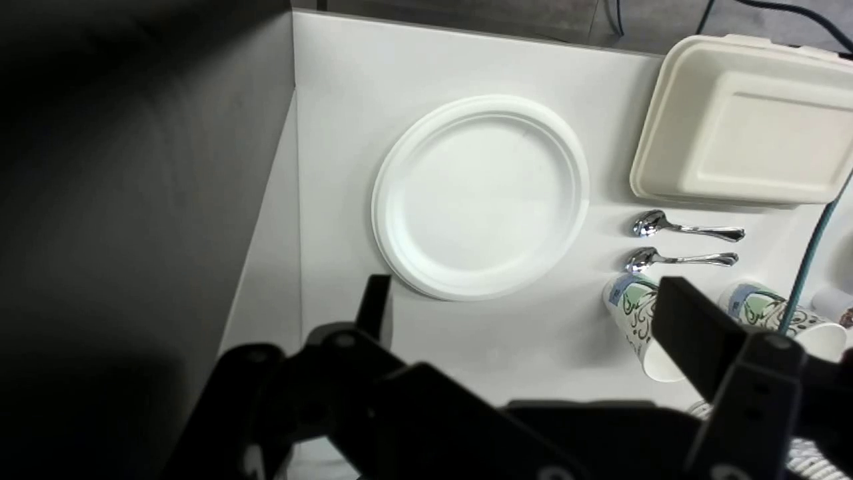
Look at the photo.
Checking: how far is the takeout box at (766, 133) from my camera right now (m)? Depth: 0.445 metres.
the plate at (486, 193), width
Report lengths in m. Roughly 0.222 metres.
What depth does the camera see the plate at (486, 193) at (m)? Approximately 0.494 metres.
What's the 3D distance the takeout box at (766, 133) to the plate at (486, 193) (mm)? About 258 millimetres, straight-line.
